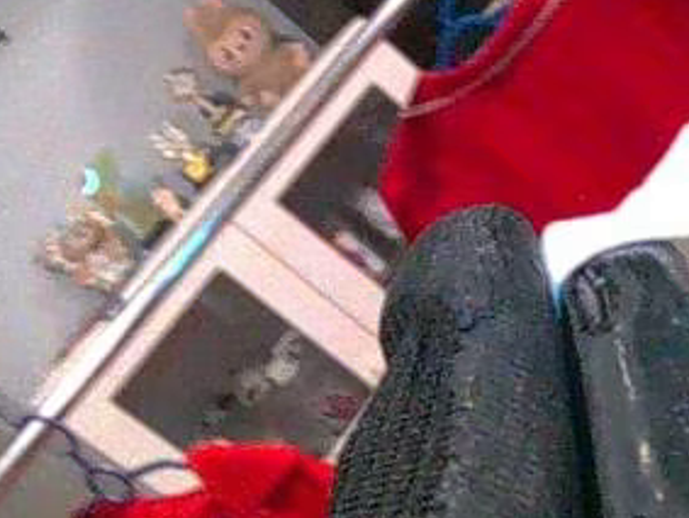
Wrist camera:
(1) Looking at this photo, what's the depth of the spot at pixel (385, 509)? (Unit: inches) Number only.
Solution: 2.4
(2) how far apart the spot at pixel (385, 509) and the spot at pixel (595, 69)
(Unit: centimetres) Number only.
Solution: 86.8
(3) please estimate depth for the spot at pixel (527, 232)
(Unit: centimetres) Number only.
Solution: 8.6
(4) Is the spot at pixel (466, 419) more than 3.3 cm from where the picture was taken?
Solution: yes
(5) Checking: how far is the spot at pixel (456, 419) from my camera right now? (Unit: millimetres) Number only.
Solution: 63
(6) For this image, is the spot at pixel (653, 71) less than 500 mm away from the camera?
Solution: no
